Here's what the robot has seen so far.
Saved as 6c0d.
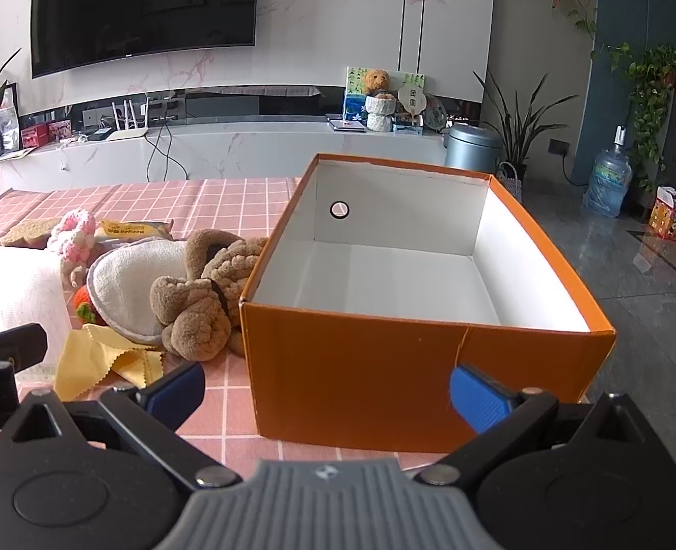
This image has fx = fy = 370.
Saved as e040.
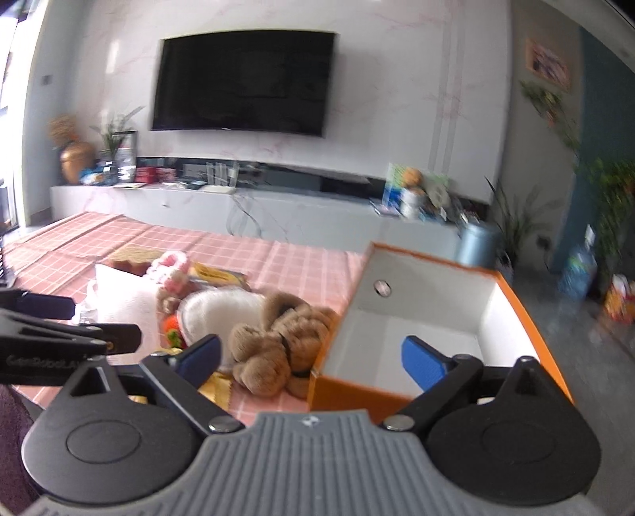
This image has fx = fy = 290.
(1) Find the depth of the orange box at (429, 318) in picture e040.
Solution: 0.45 m.
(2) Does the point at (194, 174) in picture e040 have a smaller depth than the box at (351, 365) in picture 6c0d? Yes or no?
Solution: No.
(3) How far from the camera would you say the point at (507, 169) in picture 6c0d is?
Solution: 1.75 m.
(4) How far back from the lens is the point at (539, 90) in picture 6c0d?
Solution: 1.80 m.
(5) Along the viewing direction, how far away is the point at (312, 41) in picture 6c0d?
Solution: 1.58 m.
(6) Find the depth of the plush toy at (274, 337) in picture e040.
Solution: 0.30 m.
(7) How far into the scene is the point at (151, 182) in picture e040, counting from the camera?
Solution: 1.88 m.
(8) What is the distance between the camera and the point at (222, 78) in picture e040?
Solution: 1.54 m.
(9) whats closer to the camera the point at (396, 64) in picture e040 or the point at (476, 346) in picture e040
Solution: The point at (476, 346) in picture e040.
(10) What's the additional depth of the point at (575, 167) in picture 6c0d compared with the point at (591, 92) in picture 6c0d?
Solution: 0.30 m.
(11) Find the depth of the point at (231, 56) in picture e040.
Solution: 1.48 m.
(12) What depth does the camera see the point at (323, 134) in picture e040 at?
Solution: 1.65 m.
